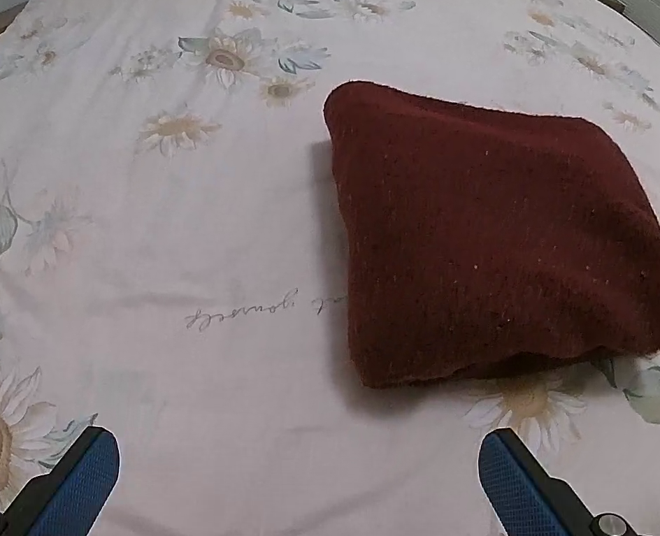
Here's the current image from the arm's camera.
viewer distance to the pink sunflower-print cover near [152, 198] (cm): 32.0
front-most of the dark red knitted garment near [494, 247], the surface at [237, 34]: dark red knitted garment near [494, 247]
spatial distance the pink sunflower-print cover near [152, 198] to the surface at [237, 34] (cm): 33.0
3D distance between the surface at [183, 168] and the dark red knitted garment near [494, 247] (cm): 25.3
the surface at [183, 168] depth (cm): 34.0
